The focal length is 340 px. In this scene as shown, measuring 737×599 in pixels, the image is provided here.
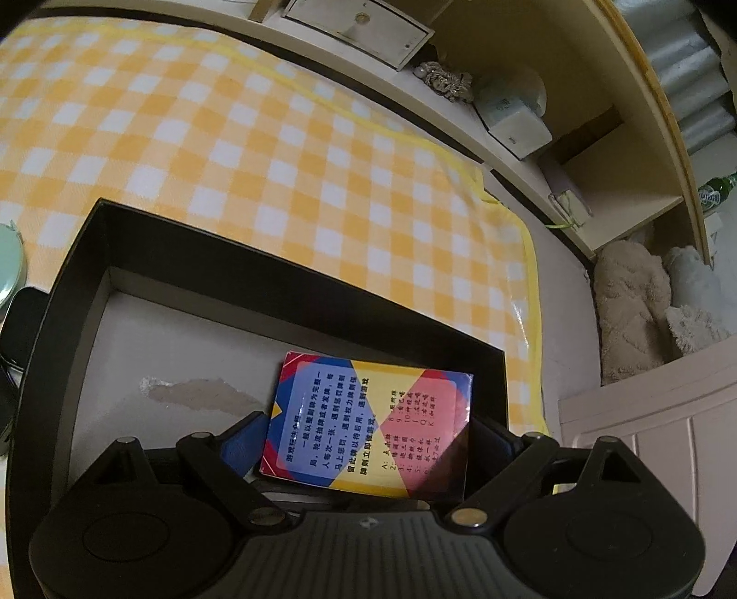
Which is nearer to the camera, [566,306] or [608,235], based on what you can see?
[566,306]

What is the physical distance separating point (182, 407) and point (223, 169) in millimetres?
136

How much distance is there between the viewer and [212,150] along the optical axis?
171 millimetres

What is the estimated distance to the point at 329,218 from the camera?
21.3 cm

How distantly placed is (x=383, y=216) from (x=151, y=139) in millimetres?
168

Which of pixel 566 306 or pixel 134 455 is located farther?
pixel 566 306

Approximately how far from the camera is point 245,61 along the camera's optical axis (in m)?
0.190

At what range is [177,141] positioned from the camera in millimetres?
156

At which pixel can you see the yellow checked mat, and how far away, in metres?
(231,138), 0.179 metres

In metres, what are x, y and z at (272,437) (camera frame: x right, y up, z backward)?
(-0.040, -0.043, -0.138)

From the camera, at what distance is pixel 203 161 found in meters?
0.166

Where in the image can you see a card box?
(369,429)

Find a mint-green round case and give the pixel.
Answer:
[9,263]

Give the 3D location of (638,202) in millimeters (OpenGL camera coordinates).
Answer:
(531, 260, -478)

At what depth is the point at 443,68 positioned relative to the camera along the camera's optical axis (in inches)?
15.25

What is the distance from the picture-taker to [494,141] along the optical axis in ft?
1.451

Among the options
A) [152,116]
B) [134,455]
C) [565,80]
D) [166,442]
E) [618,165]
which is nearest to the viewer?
[134,455]

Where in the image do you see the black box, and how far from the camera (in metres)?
(295, 272), 0.120 metres

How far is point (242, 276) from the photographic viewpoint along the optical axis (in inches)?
4.80

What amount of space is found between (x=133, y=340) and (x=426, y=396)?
0.132 m

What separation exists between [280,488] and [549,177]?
0.686m
